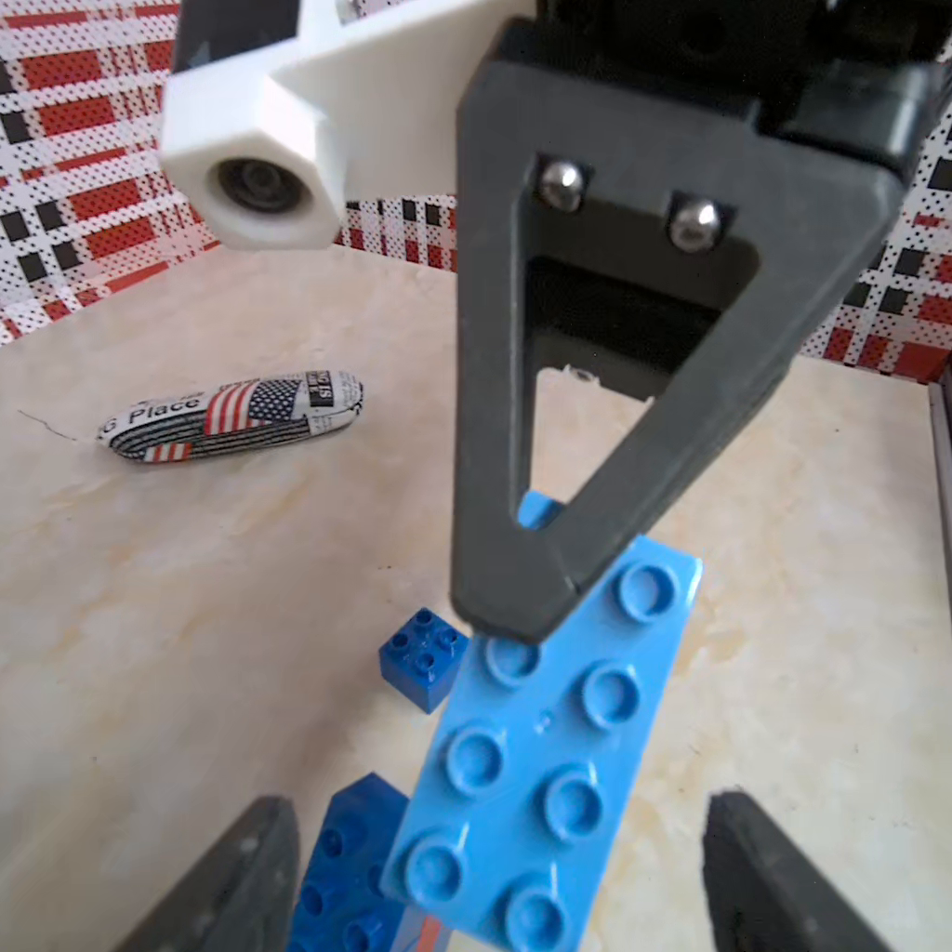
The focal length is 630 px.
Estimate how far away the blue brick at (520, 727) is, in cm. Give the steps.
True size ≈ 2.9 cm
Opposite edges: (449, 702), (637, 770)
Size in pixels = √((637 − 449)² + (770 − 702)²) = 200 px
Depth = focal length × true size / size in pixels = 630 × 2.9 / 200 = 9.1 cm
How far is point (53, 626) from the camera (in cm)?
31.1
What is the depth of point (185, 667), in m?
0.296
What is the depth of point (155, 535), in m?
0.359
